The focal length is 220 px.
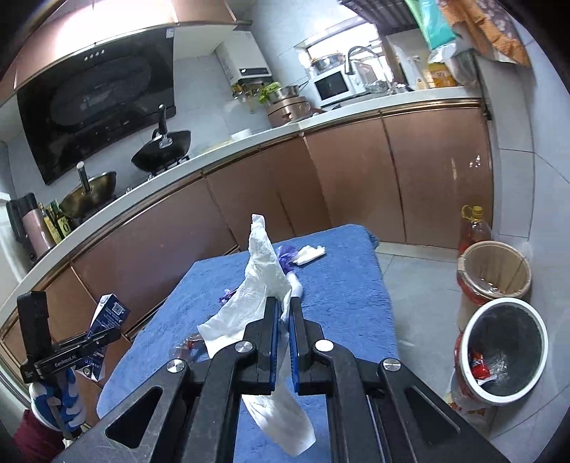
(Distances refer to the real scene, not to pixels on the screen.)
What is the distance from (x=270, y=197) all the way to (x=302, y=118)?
73.3 centimetres

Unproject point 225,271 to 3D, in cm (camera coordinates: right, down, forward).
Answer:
(-16.1, 6.8, 61.1)

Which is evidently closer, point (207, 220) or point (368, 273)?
point (368, 273)

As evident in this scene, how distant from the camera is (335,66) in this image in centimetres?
111.2

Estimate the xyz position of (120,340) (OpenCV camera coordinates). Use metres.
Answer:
(-0.548, 0.317, 0.546)

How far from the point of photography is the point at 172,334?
1.441 ft

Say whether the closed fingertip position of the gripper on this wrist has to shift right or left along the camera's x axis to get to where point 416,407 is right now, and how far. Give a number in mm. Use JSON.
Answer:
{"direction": "right", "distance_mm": 41}

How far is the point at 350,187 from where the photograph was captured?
1039 mm

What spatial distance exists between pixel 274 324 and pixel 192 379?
4.7 centimetres

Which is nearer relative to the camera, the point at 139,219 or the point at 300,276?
the point at 300,276

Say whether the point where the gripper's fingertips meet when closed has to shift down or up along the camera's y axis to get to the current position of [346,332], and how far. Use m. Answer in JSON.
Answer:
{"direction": "down", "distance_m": 0.090}

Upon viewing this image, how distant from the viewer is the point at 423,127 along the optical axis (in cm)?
62.2

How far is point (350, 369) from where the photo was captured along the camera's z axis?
0.062 meters

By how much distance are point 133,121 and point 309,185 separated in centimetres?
107.9

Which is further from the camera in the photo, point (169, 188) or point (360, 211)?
point (360, 211)

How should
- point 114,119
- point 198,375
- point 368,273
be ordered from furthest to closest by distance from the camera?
point 114,119, point 368,273, point 198,375

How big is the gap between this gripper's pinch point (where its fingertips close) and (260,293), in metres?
0.017

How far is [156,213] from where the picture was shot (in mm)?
639

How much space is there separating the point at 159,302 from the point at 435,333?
1006 millimetres

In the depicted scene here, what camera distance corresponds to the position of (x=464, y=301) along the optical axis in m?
0.500

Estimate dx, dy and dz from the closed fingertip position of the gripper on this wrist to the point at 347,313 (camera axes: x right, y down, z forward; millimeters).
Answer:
(105, 69, 199)

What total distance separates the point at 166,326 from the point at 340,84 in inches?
63.66

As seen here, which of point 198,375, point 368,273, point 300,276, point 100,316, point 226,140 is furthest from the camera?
point 226,140

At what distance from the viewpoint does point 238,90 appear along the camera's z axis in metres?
1.281

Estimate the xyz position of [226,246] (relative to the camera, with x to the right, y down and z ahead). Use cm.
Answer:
(-21.4, -0.3, 83.4)

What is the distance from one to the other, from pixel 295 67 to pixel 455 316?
6.110 ft

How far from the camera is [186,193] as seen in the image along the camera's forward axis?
700mm
